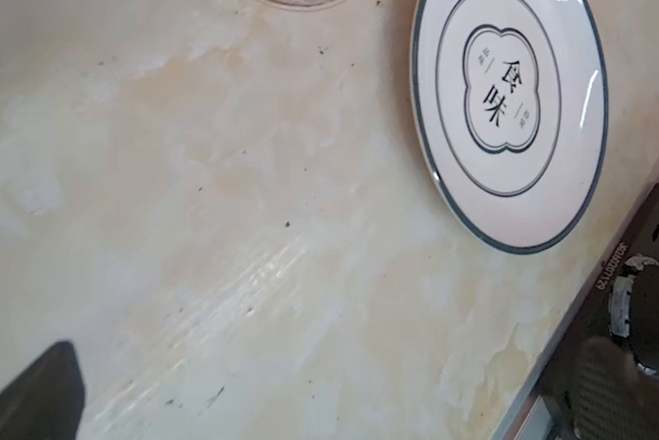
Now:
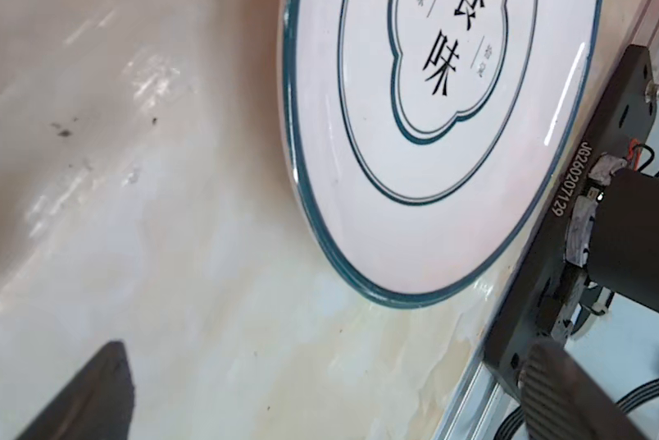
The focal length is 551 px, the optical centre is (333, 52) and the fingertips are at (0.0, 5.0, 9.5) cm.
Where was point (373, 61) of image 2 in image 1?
[454, 84]
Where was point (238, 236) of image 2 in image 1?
[380, 146]
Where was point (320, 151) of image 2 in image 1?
[429, 119]
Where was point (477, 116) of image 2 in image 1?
[522, 154]
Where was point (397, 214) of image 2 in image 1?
[472, 188]
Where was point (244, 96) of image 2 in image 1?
[392, 73]
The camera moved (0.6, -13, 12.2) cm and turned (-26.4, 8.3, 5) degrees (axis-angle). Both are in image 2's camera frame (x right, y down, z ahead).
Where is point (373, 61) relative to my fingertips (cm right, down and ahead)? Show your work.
In image 1: (454, 84)
Lens distortion: small
With the camera's turn undone = (454, 84) rotated by (26.4, -8.3, -5) degrees = (369, -189)
Parallax in y = -189 - 61 = -250 px
Pixels from centre = -189 - 52 = -241 px
Depth = (focal length * move down - pixels from centre * move ahead) / parallax = (551 * (-13) - (-241) * 12.2) / (-250) = (-7163 - (-2940.2)) / (-250) = -4222.8 / (-250) = 16.9 cm
Right of the camera = (x - centre x) * depth / focal length = (373 - 333) * 16.9 / 551 = 1.2 cm
Down from the camera = (y - centre y) * depth / focal length = (61 - 52) * 16.9 / 551 = 0.3 cm
From the fingertips = (right, down, depth) - fingertips = (1.2, 0.3, 16.9) - (0.0, 5.0, 9.5) = (1.2, -4.7, 7.4) cm
Between the fingers? no
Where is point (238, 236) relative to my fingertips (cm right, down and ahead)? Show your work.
In image 1: (380, 146)
Lens distortion: small
With the camera's turn undone = (380, 146) rotated by (26.4, -8.3, -5) degrees = (296, -115)
Parallax in y = -115 - 236 = -351 px
Pixels from centre = -115 - 52 = -167 px
Depth = (focal length * move down - pixels from centre * move ahead) / parallax = (551 * (-13) - (-167) * 12.2) / (-351) = (-7163 - (-2037.4)) / (-351) = -5125.6 / (-351) = 14.6 cm
Right of the camera ≈ -2.5 cm
Down from the camera ≈ 4.6 cm
From the fingertips = (right, down, depth) - fingertips = (-2.5, 4.6, 14.6) - (0.0, 5.0, 9.5) = (-2.5, -0.4, 5.1) cm
Between the fingers? no
